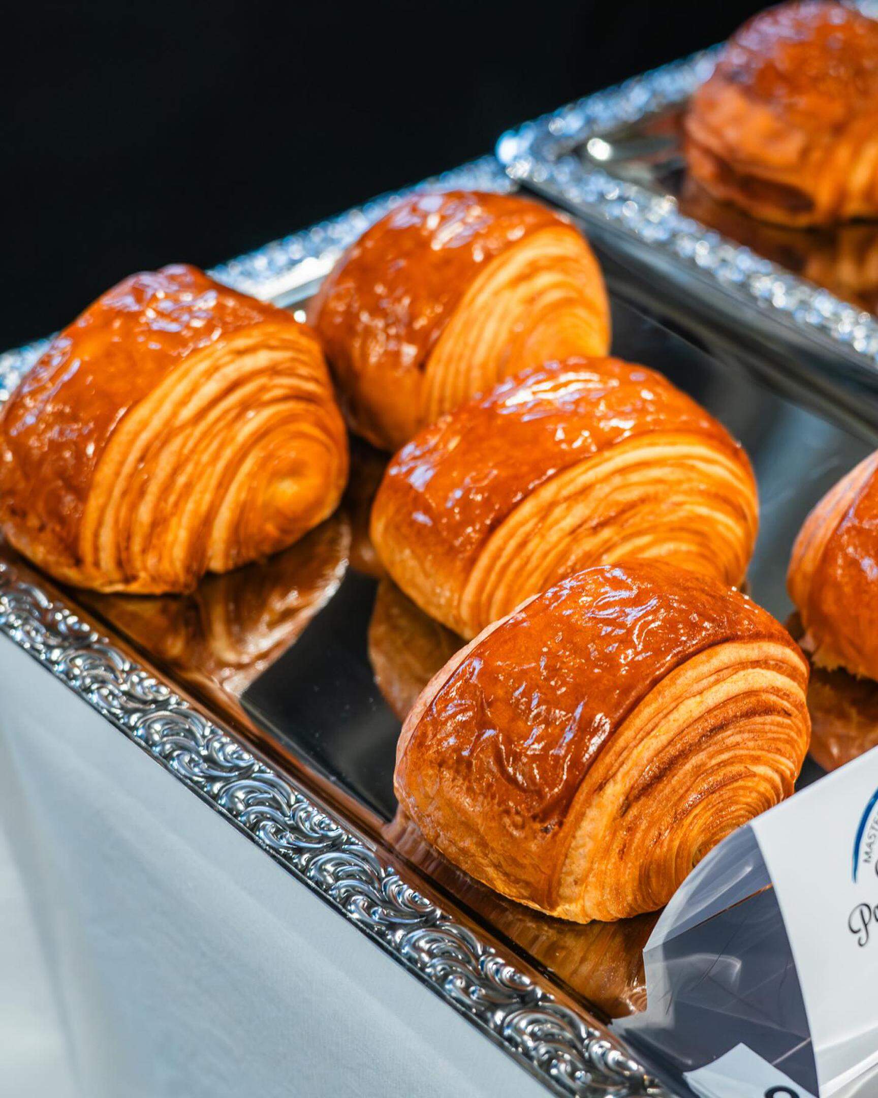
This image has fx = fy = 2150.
Query: Give your best guess for how wide the glazed pastry at (605,739) is. Give it in m. No need to be exact. Reply in plain English.
Result: Close to 0.07 m.
Query: Tell me the distance between the camera and the glazed pastry at (605,739). Give it in m. No need to be exact. Reply in plain English.
Result: Depth: 0.47 m.
